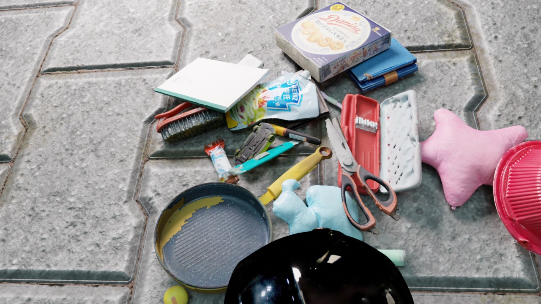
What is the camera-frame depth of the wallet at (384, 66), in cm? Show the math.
Opposite edges: (358, 87), (409, 51)
True size across the view ≈ 13.3 cm
Size in pixels = √((409 − 358)² + (87 − 51)²) = 62 px
Focal length ≈ 390 px
Depth = focal length × true size / size in pixels = 390 × 13.3 / 62 = 83.7 cm
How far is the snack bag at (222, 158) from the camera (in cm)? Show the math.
Opposite edges: (215, 140), (232, 183)
True size across the view ≈ 9.2 cm
Size in pixels = √((232 − 215)² + (183 − 140)²) = 46 px
Depth = focal length × true size / size in pixels = 390 × 9.2 / 46 = 78.0 cm
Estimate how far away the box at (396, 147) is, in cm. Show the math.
Opposite edges: (397, 94), (400, 191)
True size across the view ≈ 18.0 cm
Size in pixels = √((400 − 397)² + (191 − 94)²) = 97 px
Depth = focal length × true size / size in pixels = 390 × 18.0 / 97 = 72.4 cm
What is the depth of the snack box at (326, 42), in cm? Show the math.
Opposite edges: (275, 30), (391, 36)
True size across the view ≈ 25.1 cm
Size in pixels = √((391 − 275)² + (36 − 30)²) = 116 px
Depth = focal length × true size / size in pixels = 390 × 25.1 / 116 = 84.4 cm
